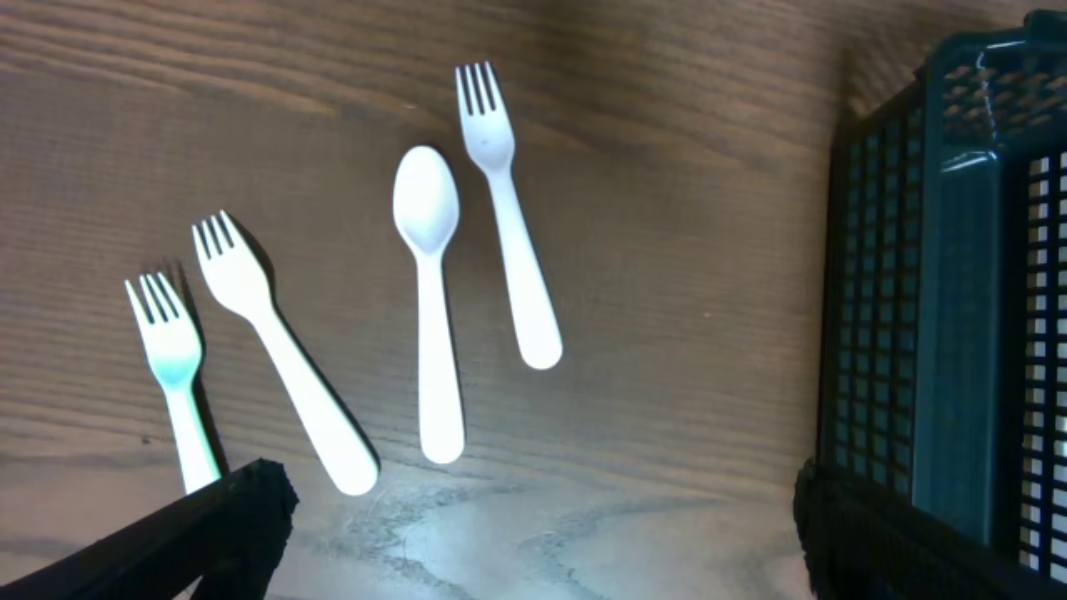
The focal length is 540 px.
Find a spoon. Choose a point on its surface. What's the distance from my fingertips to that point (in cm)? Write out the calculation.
Where the fingertips would meet: at (532, 492), depth: about 9.5 cm
Spoon: at (424, 189), depth: about 27.6 cm
Ahead = object depth - fingertip depth = 27.6 - 9.5 = 18.1 cm
Right of the fingertips: about -5.7 cm
Down from the fingertips: about -9.0 cm
Distance = sqrt(ahead^2 + right^2 + down^2) = sqrt(18.1^2 + (-5.7)^2 + (-9.0)^2) = 21.0 cm
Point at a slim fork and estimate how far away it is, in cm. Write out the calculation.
Pixel: (484, 114)
Edges: (470, 66), (549, 367)
Apparent size = sqrt((549 - 470)^2 + (367 - 66)^2) = 311 px
Actual size: about 16.5 cm
Distance = focal length * actual size / apparent size = 540 * 16.5 / 311 = 28.6 cm
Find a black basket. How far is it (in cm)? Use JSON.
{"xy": [912, 425], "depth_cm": 21.2}
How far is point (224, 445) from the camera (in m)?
0.272
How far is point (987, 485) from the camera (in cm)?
29.7
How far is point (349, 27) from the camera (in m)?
0.284
